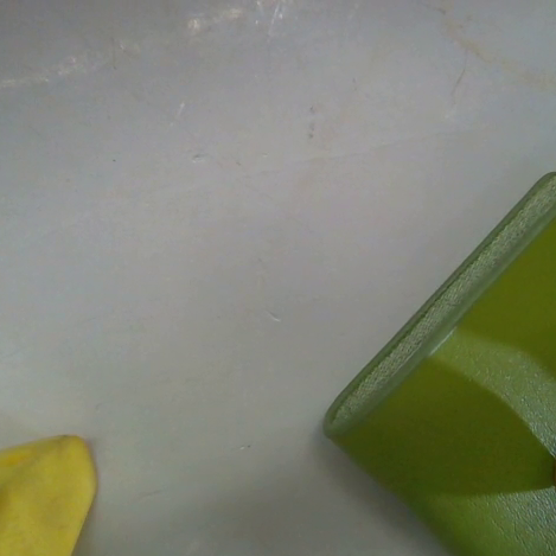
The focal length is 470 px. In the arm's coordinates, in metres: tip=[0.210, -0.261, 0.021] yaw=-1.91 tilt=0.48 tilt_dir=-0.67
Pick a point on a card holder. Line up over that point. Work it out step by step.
Card holder: at (502, 403)
Going straight down, the gripper lands at: (315, 446)
Offset right in the image: about 0.034 m
Offset up in the image: about 0.012 m
Image right, in the arm's axes = (cos(yaw), sin(yaw)) = (cos(-1.91), sin(-1.91)) = (-0.333, -0.943)
Image up, in the arm's axes = (-sin(yaw), cos(yaw)) = (0.943, -0.333)
Move = offset right * image right + offset up * image up = 0.034 * (-0.333, -0.943) + 0.012 * (0.943, -0.333) = (0.000, -0.036) m
Target = tip + move = (0.210, -0.261) + (0.000, -0.036) = (0.210, -0.297) m
Length of the move = sqrt(0.000^2 + (-0.036)^2) = 0.036 m
Lined up before the move (within 0.02 m)? 0.036 >= 0.02, so no
